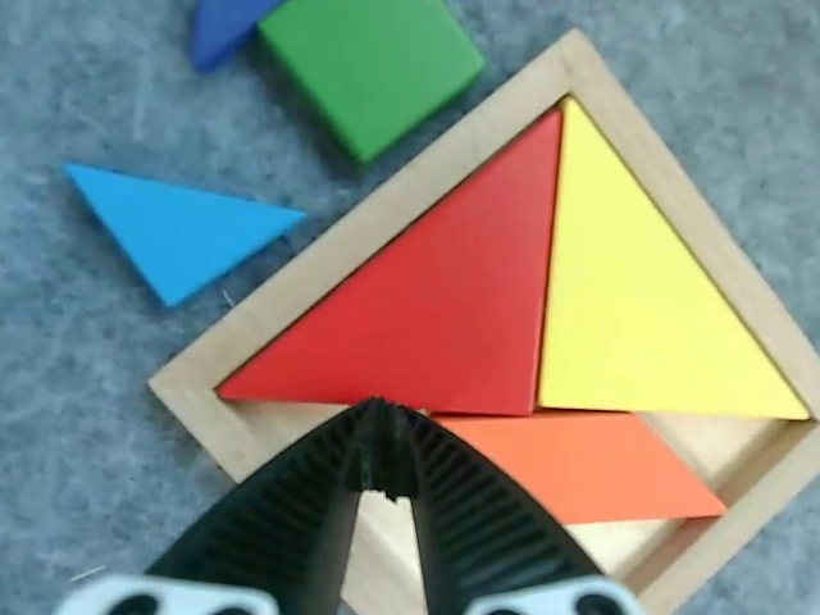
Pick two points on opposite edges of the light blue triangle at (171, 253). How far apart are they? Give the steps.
True size ≈ 2.4 cm
Edges: (162, 300), (185, 187)
Apparent size = sqrt((185 - 162)^2 + (300 - 187)^2) = 115 px
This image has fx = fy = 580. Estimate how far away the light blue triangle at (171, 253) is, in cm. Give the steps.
Depth = focal length * true size / apparent size = 580 * 2.4 / 115 = 12.1 cm
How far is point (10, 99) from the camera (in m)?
0.121
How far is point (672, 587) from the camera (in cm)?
13.9
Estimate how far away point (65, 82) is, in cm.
12.2
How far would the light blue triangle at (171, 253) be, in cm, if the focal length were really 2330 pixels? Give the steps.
Depth = focal length * true size / apparent size = 2330 * 2.4 / 115 = 48.6 cm
